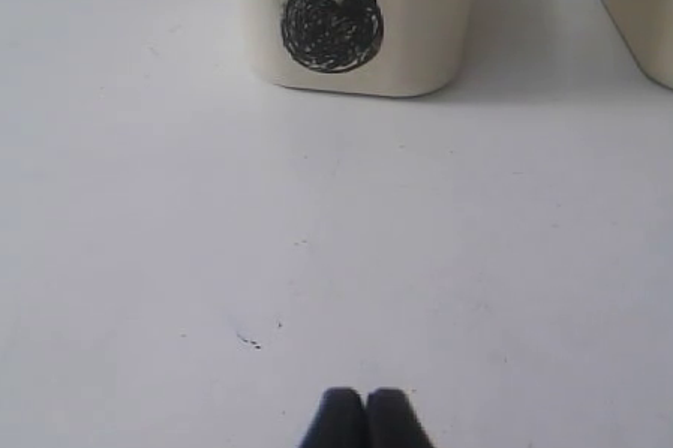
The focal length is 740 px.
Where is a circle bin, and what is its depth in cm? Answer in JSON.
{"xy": [354, 5], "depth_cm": 45.2}
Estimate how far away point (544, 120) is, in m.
0.490
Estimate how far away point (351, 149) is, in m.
0.458
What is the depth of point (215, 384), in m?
0.308
